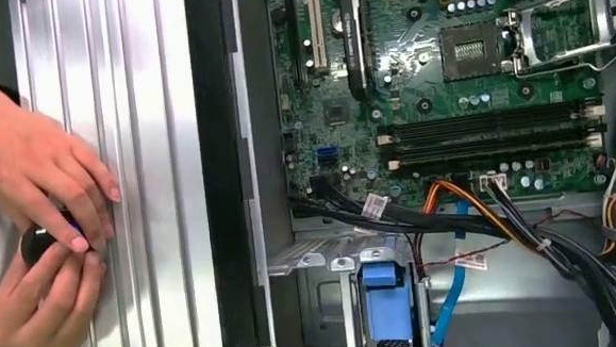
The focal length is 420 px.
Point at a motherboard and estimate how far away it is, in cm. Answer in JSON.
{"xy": [439, 56], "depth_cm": 33.6}
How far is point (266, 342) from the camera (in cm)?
21.7
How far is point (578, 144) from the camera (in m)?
0.305
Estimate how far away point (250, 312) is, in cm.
21.2
